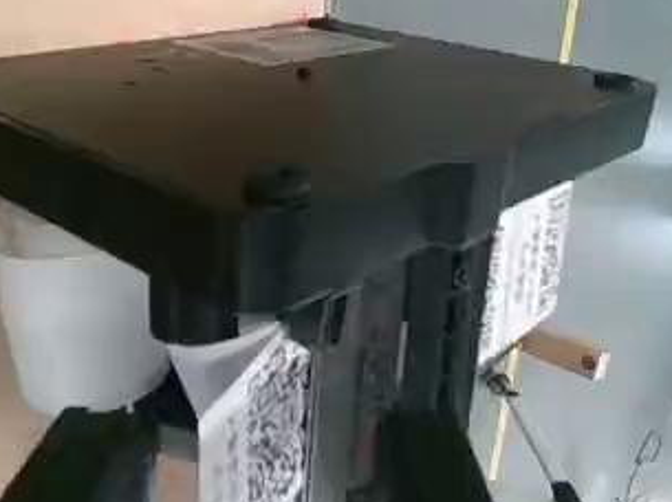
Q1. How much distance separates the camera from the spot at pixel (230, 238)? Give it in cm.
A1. Around 16.0 cm.

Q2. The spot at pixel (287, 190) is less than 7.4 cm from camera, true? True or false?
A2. False.

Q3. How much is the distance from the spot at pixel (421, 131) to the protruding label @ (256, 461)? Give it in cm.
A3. Around 8.9 cm.

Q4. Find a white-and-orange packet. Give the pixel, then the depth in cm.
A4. No white-and-orange packet in this image.

